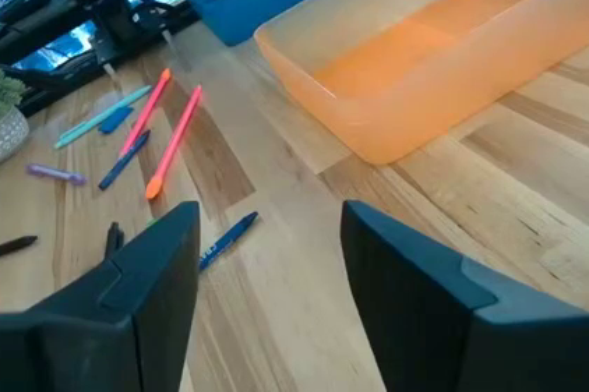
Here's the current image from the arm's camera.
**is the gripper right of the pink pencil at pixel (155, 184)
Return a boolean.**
True

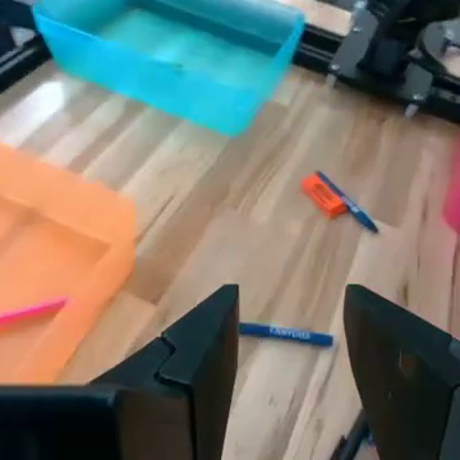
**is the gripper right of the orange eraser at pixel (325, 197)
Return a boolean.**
False

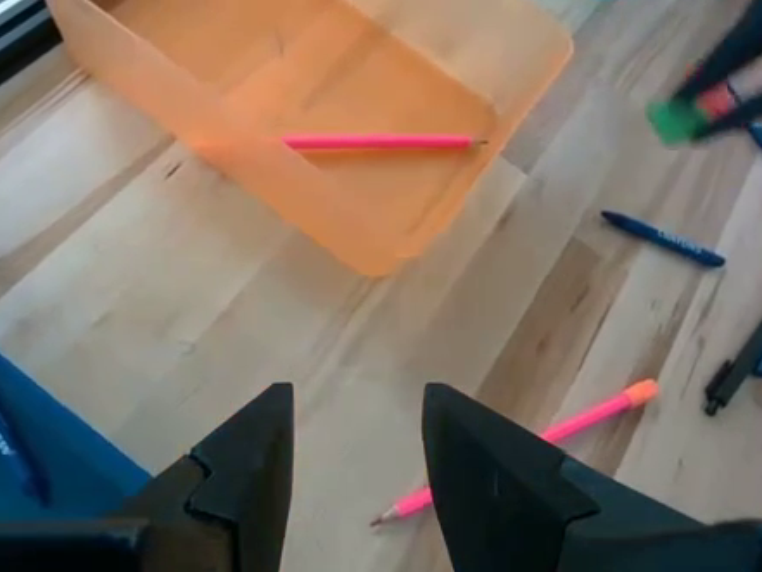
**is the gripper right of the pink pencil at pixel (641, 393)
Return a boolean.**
False

